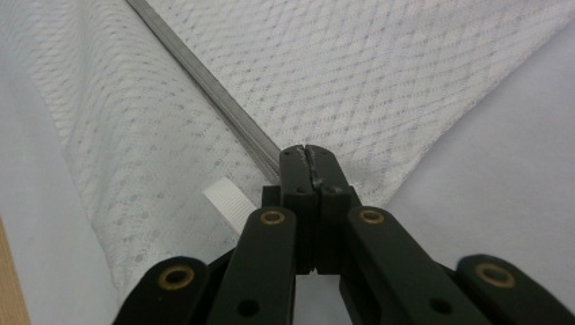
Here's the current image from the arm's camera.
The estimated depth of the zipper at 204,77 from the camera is one hundred forty-one millimetres.
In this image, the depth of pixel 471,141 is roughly one hundred ten millimetres.
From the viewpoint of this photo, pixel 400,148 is one hundred ten millimetres away.
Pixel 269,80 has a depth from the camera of one hundred thirty-five millimetres.
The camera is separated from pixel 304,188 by seventy-five millimetres.
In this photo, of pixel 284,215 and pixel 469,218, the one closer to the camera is pixel 284,215.
